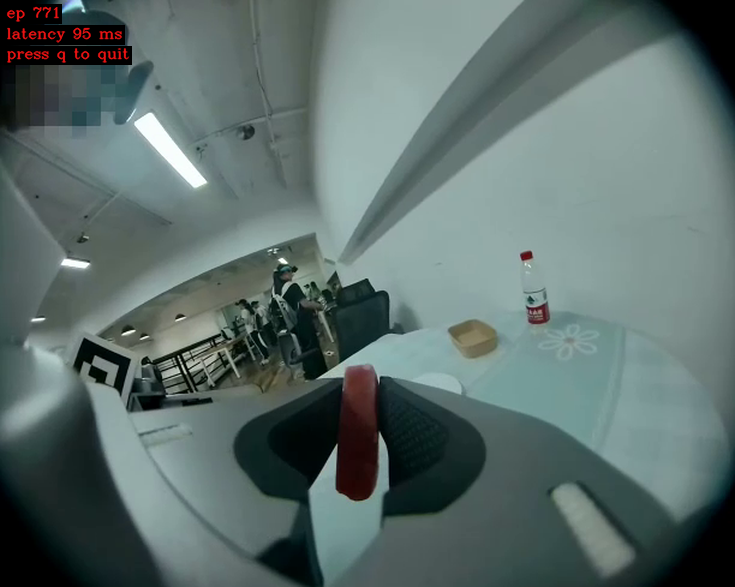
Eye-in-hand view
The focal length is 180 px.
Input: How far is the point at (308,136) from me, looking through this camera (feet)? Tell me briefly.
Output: Maybe 6.4 ft.
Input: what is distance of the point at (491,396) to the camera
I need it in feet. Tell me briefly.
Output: Estimated at 1.0 ft.
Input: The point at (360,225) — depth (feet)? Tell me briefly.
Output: 4.9 ft or so.
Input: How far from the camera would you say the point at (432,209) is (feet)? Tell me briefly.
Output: About 2.8 ft.
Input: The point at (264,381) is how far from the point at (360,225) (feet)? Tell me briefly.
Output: approx 9.7 ft
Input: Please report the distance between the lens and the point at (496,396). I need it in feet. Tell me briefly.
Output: Depth: 1.0 ft.
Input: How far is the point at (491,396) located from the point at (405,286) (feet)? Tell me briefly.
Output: Somewhere around 3.9 ft.
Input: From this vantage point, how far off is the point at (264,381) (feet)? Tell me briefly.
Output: It's roughly 8.8 ft from the lens.
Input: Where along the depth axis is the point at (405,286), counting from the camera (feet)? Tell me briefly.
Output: 4.8 ft.
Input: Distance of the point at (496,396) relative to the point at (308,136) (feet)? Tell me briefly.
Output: About 10.0 ft, straight-line.
